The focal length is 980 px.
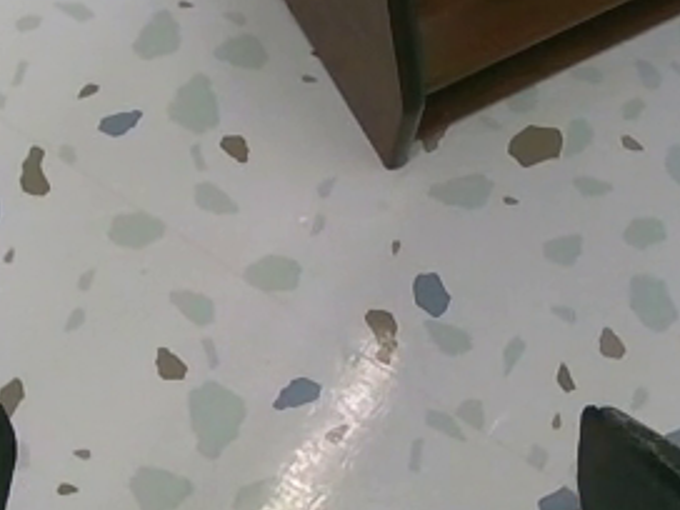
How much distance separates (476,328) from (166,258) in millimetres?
108

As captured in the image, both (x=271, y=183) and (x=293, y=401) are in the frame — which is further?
(x=271, y=183)

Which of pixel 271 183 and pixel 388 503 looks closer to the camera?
pixel 388 503

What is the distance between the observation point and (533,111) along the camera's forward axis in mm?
363

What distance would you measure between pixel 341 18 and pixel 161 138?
3.10 inches

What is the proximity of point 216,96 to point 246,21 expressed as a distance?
1.35 inches

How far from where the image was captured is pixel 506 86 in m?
0.359

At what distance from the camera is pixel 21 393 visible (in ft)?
1.029

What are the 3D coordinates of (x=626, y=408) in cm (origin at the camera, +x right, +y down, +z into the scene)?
(9.5, 5.1, 32.2)

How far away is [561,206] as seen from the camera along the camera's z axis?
34.8 cm

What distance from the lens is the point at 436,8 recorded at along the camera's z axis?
1.054 feet

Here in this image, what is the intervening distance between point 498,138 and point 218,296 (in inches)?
4.62

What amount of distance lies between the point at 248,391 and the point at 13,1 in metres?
0.176

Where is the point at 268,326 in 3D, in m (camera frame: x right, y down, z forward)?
(-0.024, 0.024, 0.326)

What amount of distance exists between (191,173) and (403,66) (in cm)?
9.1

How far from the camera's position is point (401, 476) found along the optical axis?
12.21 inches

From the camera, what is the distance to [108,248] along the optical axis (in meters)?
0.334

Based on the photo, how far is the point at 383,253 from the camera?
33.8 centimetres

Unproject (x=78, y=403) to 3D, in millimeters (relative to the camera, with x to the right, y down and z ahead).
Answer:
(-84, 48, 313)

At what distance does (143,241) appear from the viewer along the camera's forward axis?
0.336m
